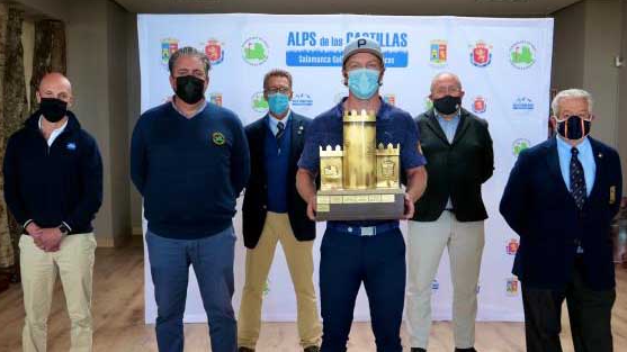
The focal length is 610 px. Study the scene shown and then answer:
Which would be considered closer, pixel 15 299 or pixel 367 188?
pixel 367 188

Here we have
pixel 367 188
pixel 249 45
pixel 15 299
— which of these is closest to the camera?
pixel 367 188

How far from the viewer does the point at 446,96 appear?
331 cm

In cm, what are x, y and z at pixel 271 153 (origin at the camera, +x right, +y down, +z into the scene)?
(-23, -13, 341)

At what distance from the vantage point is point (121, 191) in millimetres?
7704

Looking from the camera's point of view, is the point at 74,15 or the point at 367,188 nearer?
the point at 367,188

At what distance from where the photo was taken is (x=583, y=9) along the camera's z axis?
285 inches

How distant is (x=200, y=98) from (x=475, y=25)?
2218 millimetres

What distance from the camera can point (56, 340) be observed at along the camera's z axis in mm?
3890

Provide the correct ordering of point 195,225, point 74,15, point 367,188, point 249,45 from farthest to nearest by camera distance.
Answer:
point 74,15 > point 249,45 > point 195,225 > point 367,188

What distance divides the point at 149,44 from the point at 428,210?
2091mm

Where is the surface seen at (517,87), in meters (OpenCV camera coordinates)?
(1.40, -0.61, 4.16)

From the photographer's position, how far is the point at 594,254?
2.39 meters

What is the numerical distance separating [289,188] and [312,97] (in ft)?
3.15

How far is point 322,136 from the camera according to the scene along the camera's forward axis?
2.34m

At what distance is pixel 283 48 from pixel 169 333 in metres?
2.08

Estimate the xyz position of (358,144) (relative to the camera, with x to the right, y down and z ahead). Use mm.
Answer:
(163, -114, 2200)

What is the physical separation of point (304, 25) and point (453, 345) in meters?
2.29

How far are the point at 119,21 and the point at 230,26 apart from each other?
169 inches

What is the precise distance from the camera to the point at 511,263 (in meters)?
4.26

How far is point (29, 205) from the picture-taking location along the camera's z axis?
2719mm

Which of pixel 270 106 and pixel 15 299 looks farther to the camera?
pixel 15 299

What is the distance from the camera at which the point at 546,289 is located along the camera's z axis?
8.08ft
